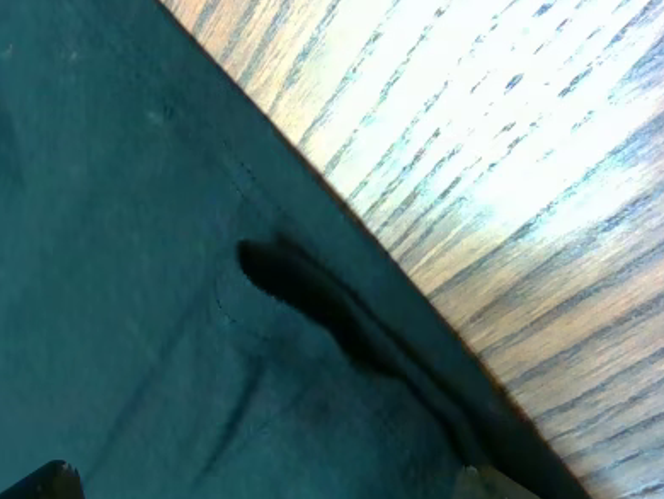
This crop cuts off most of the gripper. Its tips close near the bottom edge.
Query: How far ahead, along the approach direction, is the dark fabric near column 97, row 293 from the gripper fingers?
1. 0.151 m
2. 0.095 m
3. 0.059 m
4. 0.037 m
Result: 2.
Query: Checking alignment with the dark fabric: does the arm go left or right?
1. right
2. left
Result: 2.
